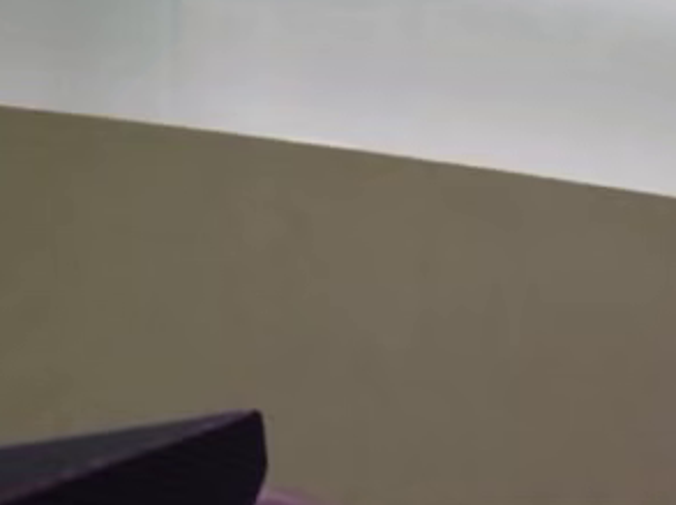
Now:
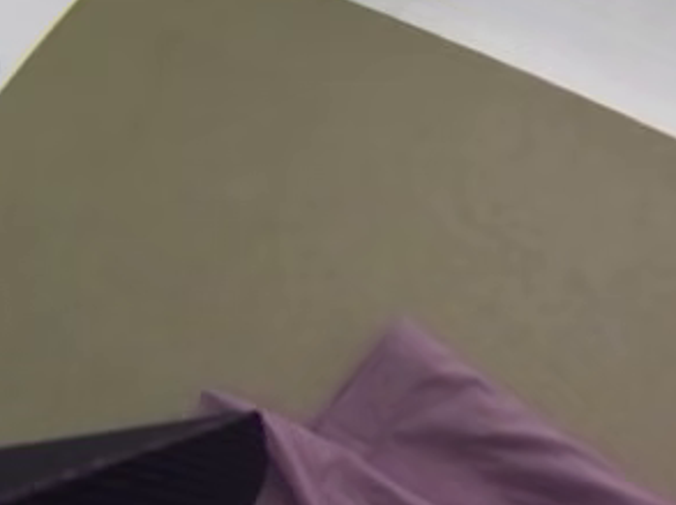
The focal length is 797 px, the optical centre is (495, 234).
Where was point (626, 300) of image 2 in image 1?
[427, 365]
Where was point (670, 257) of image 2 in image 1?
[470, 302]
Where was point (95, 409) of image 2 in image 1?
out of view
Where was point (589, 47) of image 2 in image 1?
[349, 94]
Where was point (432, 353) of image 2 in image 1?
hidden
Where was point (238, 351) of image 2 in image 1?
out of view
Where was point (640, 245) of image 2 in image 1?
[435, 299]
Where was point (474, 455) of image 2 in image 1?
out of view
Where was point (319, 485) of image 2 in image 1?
out of view
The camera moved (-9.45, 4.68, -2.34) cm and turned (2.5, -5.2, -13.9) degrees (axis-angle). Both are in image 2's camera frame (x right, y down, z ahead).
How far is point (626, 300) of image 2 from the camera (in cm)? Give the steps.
In image 1: (427, 365)
Lens distortion: small
Corrected for the turn = (427, 365) rotated by (-2.5, 5.2, 13.9) degrees = (465, 388)
Disparity in x = 465 - 626 = -161 px
Pixels from centre = 465 - 495 = -30 px
Depth = (focal length * move right - pixels from centre * move ahead) / disparity = (797 * (-9.45) - (-30) * (-2.34)) / (-161) = (-7531.65 - 70.2) / (-161) = -7601.85 / (-161) = 47.2 cm
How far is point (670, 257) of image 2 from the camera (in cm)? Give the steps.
In image 1: (470, 302)
Lens distortion: small
Corrected for the turn = (470, 302) rotated by (-2.5, 5.2, 13.9) degrees = (522, 338)
Disparity in x = 522 - 670 = -148 px
Pixels from centre = 522 - 495 = 27 px
Depth = (focal length * move right - pixels from centre * move ahead) / disparity = (797 * (-9.45) - 27 * (-2.34)) / (-148) = (-7531.65 - (-63.18)) / (-148) = -7468.47 / (-148) = 50.5 cm
